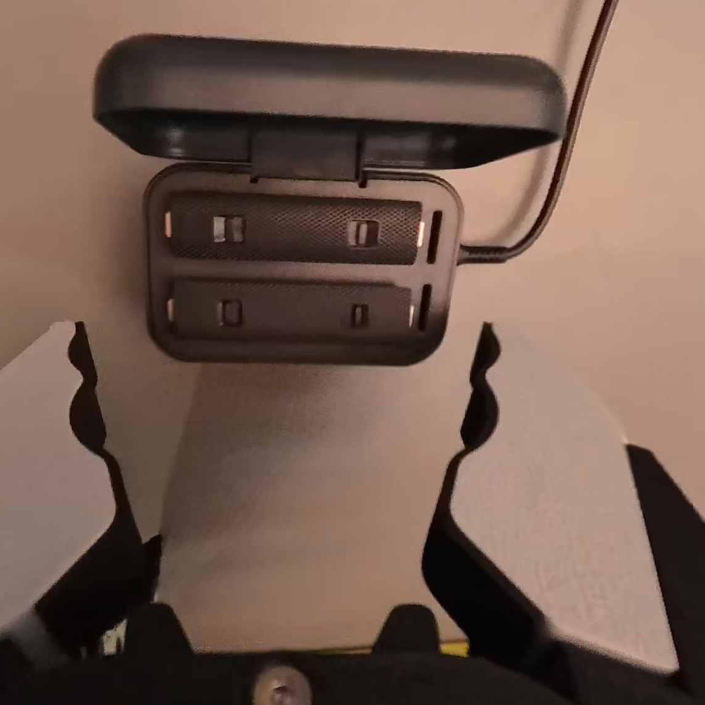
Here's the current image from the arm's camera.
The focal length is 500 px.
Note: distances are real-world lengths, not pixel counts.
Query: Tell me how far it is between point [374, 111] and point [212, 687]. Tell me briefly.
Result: Somewhere around 7.5 centimeters.
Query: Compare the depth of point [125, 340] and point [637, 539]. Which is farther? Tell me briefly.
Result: I think point [125, 340].
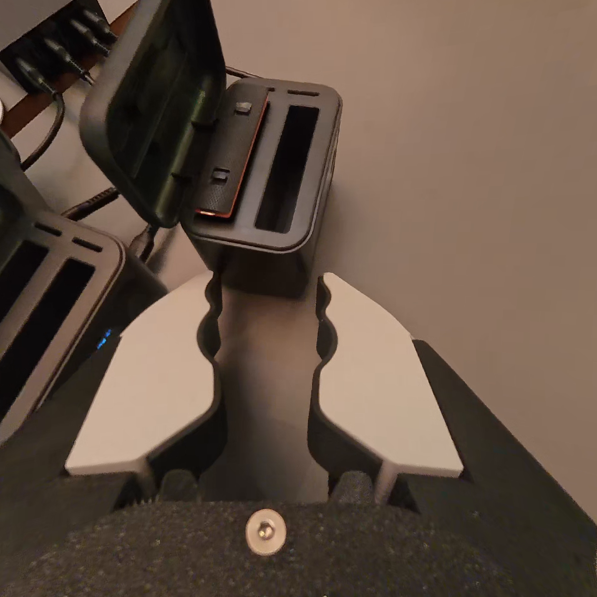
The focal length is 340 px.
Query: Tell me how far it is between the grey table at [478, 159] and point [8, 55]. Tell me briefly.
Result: Somewhere around 26.6 centimeters.
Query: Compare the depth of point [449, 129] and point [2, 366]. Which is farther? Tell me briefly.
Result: I think point [449, 129].
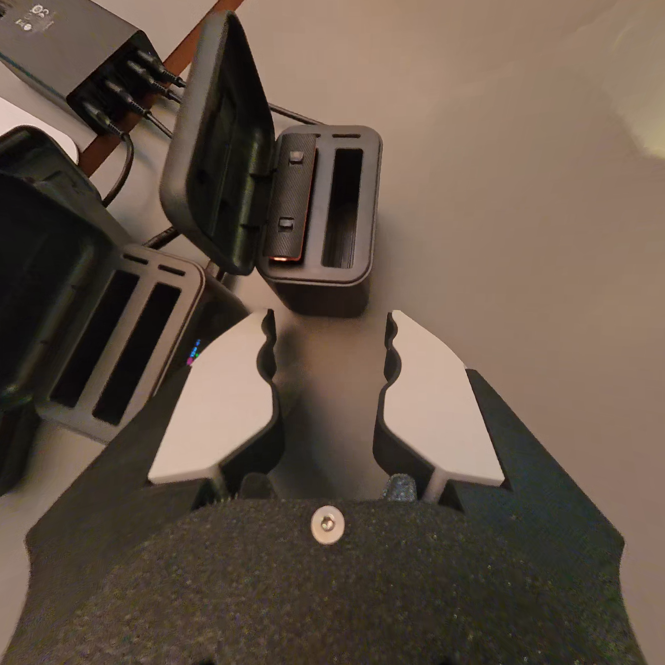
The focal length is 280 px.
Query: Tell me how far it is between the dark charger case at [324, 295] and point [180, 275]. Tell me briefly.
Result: Somewhere around 5.9 centimeters.
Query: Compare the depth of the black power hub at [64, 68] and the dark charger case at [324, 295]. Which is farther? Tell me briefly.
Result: I think the black power hub.
